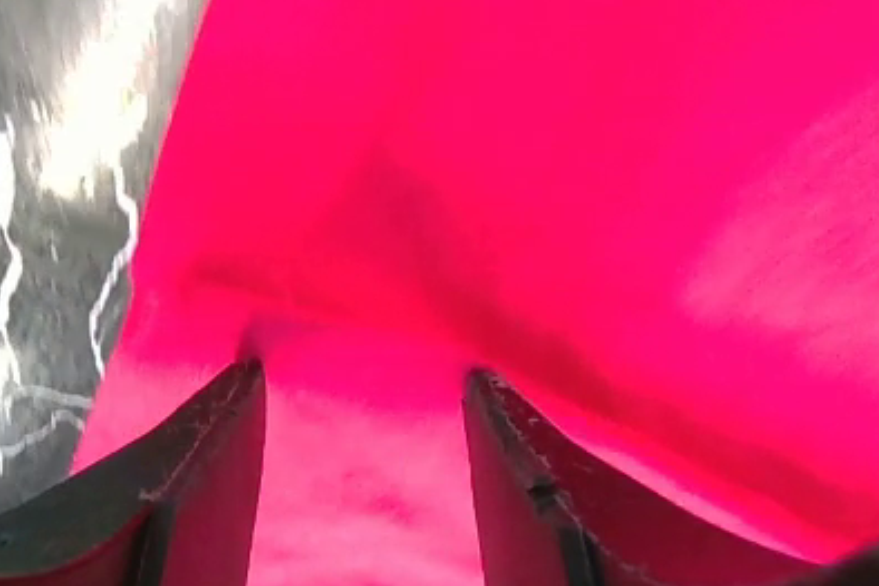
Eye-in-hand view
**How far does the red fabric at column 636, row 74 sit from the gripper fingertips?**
~6.9 centimeters.

